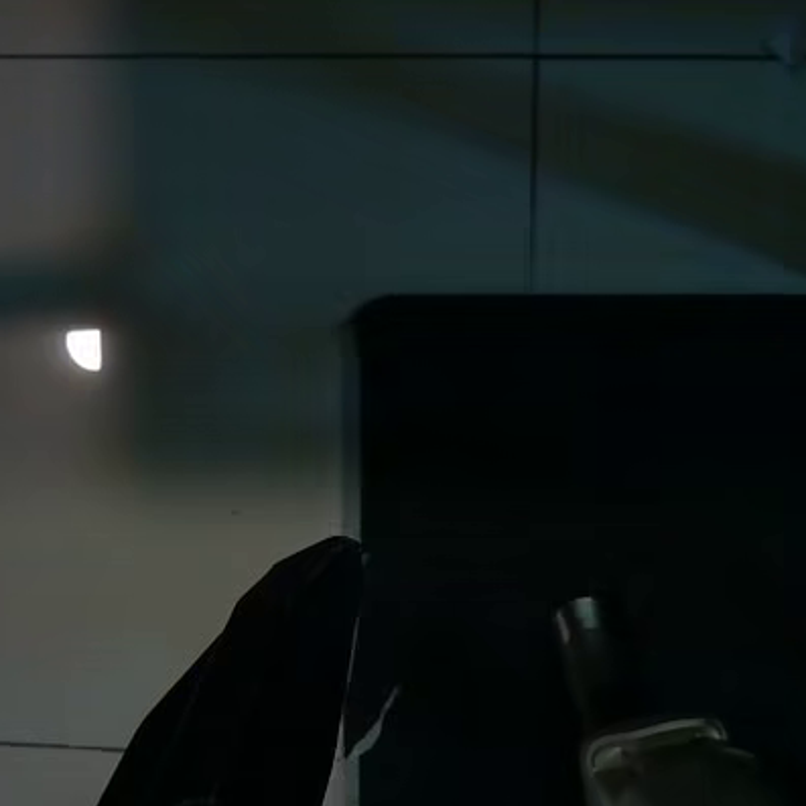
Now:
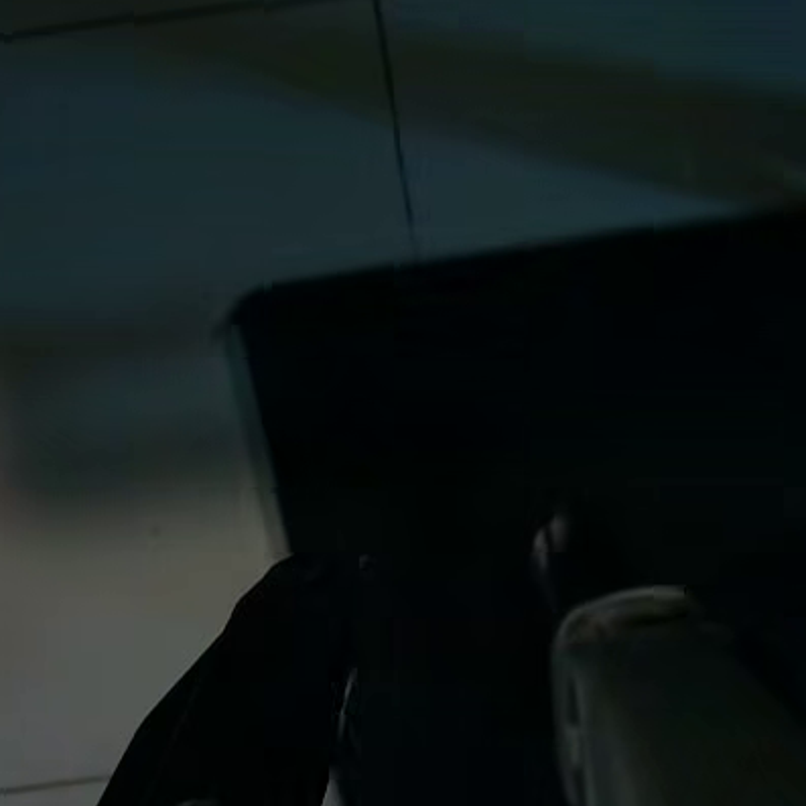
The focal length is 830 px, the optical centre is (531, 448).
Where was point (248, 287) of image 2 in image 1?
[374, 295]
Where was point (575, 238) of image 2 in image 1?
[682, 294]
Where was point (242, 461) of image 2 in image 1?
[335, 455]
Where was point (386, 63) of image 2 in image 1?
[534, 119]
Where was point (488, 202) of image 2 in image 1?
[606, 250]
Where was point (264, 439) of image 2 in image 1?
[360, 437]
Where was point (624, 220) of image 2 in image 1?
[730, 284]
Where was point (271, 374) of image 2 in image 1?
[378, 378]
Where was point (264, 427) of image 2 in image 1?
[363, 426]
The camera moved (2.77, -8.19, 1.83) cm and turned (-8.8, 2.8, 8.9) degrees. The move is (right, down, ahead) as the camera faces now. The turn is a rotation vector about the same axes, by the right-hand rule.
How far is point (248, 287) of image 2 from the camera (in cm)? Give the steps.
Match in image 1: (374, 295)
Lens distortion: small
Corrected for the turn = (374, 295) rotated by (8.8, -2.8, -8.9) degrees = (291, 187)
Disparity in y = 187 - 287 = -100 px
Pixels from centre = 187 - 448 = -261 px
Depth = (focal length · move down - pixels from centre · move ahead) / disparity = (830 · (-8.19) - (-261) · 1.83) / (-100) = (-6797.7 - (-477.63)) / (-100) = -6320.07 / (-100) = 63.2 cm
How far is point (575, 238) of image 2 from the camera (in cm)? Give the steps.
Match in image 1: (682, 294)
Lens distortion: small
Corrected for the turn = (682, 294) rotated by (8.8, -2.8, -8.9) degrees = (610, 140)
Disparity in y = 140 - 238 = -98 px
Pixels from centre = 140 - 448 = -308 px
Depth = (focal length · move down - pixels from centre · move ahead) / disparity = (830 · (-8.19) - (-308) · 1.83) / (-98) = (-6797.7 - (-563.64)) / (-98) = -6234.06 / (-98) = 63.6 cm
